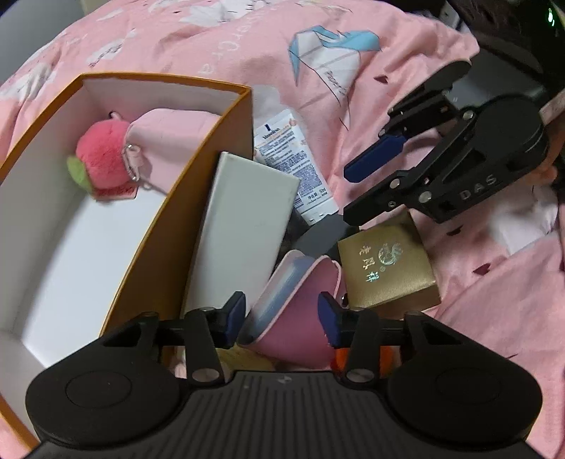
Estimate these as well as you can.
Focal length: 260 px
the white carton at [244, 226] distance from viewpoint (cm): 17.5
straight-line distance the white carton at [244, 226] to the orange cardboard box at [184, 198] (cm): 4.7
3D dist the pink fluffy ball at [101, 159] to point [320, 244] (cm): 23.2
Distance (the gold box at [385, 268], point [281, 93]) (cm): 19.7
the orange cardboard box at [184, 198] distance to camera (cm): 14.3
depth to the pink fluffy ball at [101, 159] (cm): 21.5
